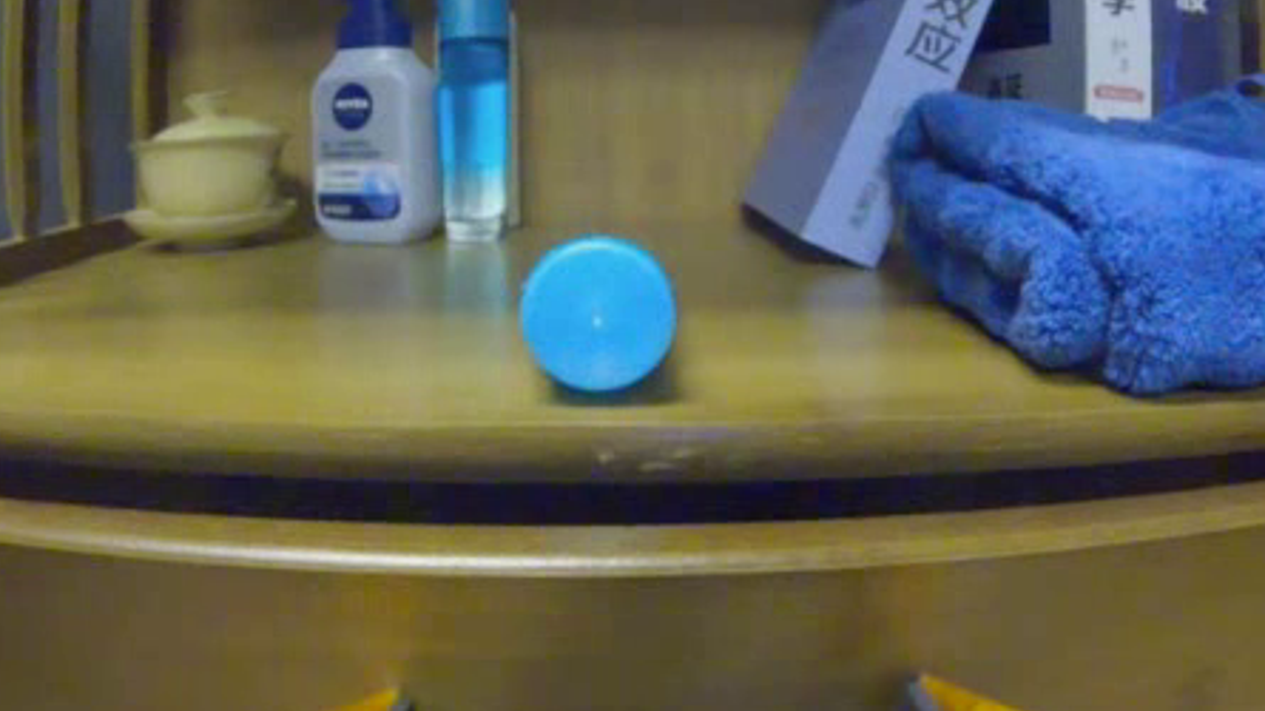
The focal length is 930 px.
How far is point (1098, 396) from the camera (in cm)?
19.2
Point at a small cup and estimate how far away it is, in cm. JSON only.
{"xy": [200, 172], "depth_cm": 39.6}
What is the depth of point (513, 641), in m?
0.14
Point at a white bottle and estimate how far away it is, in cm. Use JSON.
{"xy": [376, 200], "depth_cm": 41.8}
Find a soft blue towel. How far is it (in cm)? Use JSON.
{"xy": [1212, 243], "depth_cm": 17.8}
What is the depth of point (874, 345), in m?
0.24
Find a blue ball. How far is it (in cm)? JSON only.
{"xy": [592, 294], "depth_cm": 19.0}
